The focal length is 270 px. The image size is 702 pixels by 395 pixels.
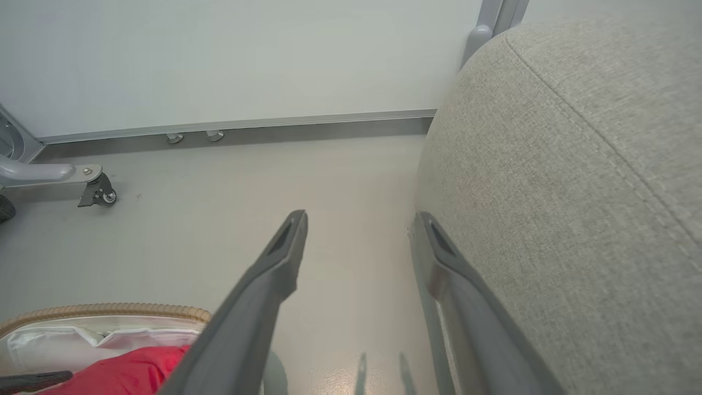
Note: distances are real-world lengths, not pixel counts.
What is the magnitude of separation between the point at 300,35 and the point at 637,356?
0.517 metres

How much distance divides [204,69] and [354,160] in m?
0.330

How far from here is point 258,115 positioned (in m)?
0.558

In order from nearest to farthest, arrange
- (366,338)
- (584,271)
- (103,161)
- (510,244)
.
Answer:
(584,271), (510,244), (366,338), (103,161)

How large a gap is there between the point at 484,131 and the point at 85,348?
455mm

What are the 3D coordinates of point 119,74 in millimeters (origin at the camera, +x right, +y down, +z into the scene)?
(-424, -224, 477)

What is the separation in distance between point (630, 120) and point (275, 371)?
16.41 inches

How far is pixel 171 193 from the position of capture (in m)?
0.553

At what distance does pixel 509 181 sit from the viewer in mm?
163

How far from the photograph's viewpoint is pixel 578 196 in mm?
126

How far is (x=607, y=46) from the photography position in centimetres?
15.3

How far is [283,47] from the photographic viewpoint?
0.458 meters

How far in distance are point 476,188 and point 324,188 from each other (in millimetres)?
376

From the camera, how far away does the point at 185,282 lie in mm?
431

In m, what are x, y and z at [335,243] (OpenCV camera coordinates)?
(-0.025, 0.080, 0.461)

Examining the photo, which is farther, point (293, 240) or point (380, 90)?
point (380, 90)

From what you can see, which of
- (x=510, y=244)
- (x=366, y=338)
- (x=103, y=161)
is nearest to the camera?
(x=510, y=244)

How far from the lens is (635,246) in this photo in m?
0.103

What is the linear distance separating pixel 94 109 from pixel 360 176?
22.03 inches

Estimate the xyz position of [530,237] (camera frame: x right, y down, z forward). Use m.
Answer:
(0.097, 0.022, 0.143)

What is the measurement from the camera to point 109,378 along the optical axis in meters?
0.244

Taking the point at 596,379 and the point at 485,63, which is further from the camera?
the point at 485,63

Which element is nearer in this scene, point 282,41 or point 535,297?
point 535,297
